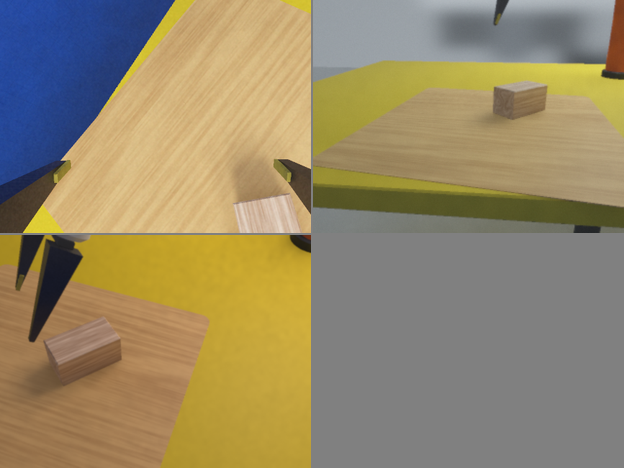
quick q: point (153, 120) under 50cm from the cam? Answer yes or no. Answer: Yes.
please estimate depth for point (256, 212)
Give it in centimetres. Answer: 22.5
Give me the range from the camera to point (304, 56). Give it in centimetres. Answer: 29.6
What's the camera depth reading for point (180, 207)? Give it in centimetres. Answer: 29.4
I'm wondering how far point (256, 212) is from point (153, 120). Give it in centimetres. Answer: 15.8
